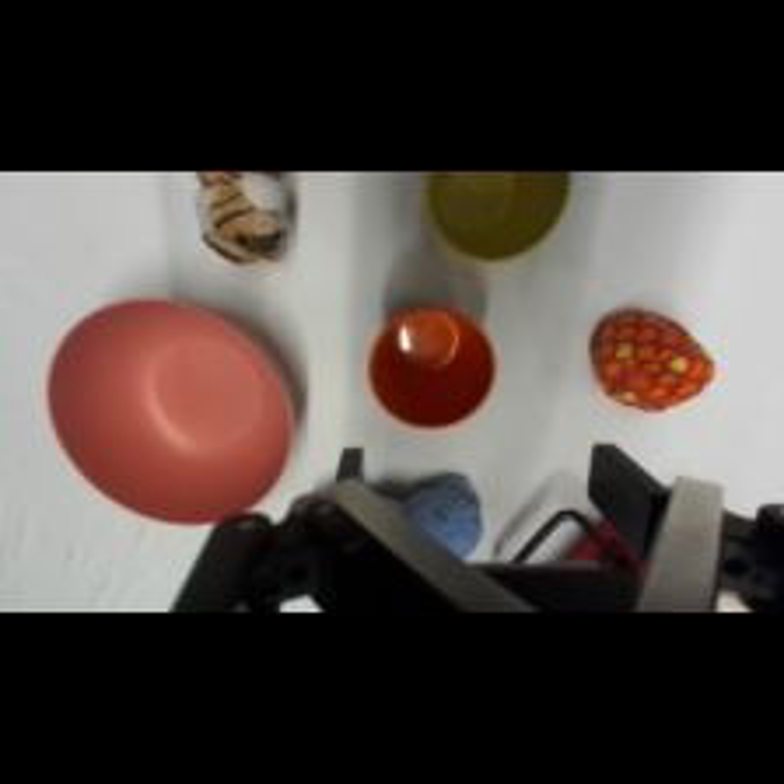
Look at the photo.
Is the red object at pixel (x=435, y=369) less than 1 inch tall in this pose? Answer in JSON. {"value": false}
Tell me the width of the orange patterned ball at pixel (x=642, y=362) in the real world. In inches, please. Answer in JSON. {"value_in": 3.0}
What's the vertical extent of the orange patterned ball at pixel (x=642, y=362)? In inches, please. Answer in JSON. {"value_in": 2.2}
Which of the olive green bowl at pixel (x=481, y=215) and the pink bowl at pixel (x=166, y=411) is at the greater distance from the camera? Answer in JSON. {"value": "pink bowl"}
